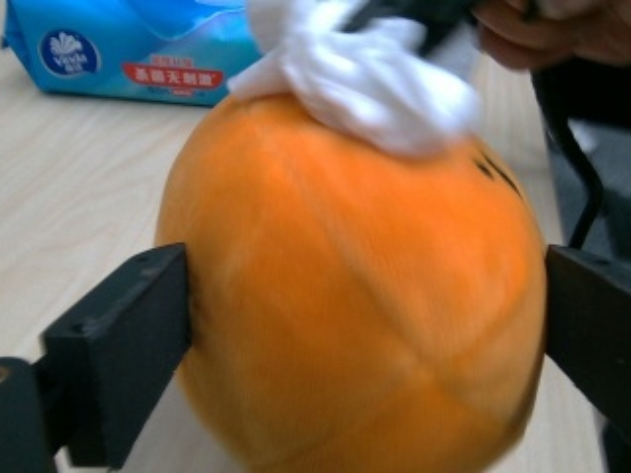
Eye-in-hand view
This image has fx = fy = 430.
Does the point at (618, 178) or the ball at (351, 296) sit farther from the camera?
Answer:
The point at (618, 178)
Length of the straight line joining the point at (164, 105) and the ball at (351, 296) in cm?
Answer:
~26.1 centimetres
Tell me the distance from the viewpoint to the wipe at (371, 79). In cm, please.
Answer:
~8.5 centimetres
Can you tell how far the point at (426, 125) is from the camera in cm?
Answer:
~8.3 centimetres
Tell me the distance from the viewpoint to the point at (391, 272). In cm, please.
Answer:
~7.8 centimetres
